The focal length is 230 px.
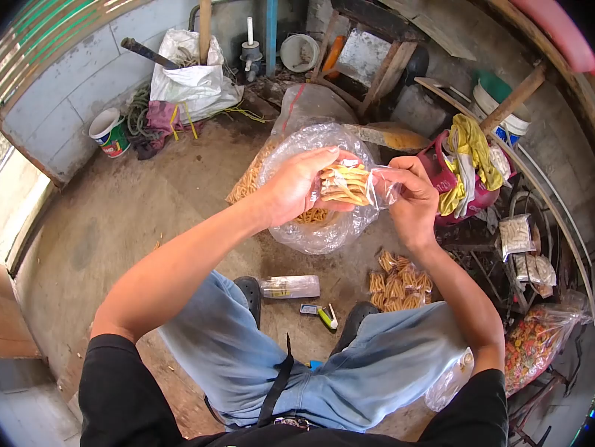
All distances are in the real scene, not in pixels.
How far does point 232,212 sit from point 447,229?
3.497 feet

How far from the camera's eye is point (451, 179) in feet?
1.724

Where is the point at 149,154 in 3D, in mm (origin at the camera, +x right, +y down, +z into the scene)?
(-651, -312, 820)

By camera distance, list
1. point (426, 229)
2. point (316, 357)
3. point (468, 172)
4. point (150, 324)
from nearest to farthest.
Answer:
1. point (150, 324)
2. point (426, 229)
3. point (468, 172)
4. point (316, 357)

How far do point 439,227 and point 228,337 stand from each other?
102.7 cm

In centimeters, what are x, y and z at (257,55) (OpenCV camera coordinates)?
(-21.4, -94.5, 101.2)

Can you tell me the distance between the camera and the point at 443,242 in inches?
37.65

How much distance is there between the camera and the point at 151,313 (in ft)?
0.685

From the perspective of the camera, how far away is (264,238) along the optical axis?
2.596 ft

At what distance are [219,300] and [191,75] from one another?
80.8 cm

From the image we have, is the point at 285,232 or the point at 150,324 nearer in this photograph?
the point at 150,324

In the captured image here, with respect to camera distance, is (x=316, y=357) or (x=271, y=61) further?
(x=271, y=61)

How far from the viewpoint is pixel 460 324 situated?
27.2 cm

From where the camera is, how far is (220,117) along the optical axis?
947 mm

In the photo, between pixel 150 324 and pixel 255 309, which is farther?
pixel 255 309

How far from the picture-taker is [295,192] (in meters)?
0.249

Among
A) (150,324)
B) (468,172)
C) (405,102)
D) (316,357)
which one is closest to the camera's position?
(150,324)

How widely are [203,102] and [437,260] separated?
3.418ft

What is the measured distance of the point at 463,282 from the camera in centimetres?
25.4

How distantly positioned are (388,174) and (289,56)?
1312 millimetres

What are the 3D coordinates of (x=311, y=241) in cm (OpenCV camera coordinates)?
(4.0, 5.2, 65.1)

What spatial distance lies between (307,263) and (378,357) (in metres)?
0.465

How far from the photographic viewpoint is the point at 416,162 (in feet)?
0.867
